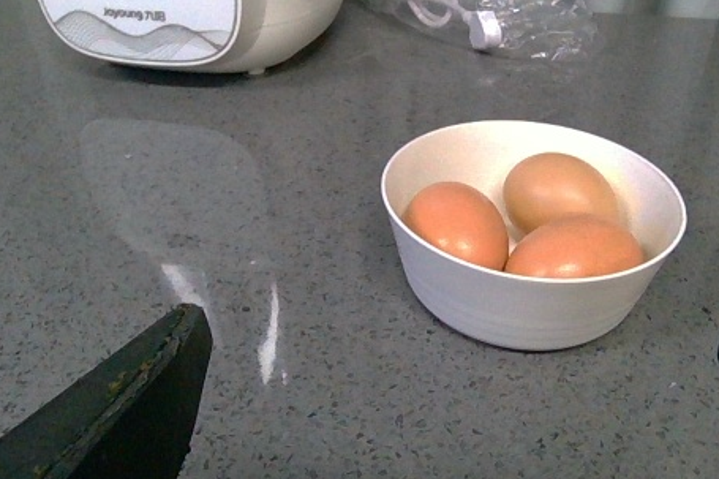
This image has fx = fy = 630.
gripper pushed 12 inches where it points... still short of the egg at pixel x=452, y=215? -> No
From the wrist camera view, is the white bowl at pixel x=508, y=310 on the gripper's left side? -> No
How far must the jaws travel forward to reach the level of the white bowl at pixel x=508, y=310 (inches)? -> 3.5
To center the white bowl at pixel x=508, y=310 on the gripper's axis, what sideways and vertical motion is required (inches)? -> right 1.1 / down 3.0
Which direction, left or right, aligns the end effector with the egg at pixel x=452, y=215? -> right
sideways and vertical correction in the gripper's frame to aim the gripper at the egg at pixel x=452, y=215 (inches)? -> right 0.4 / down 2.5
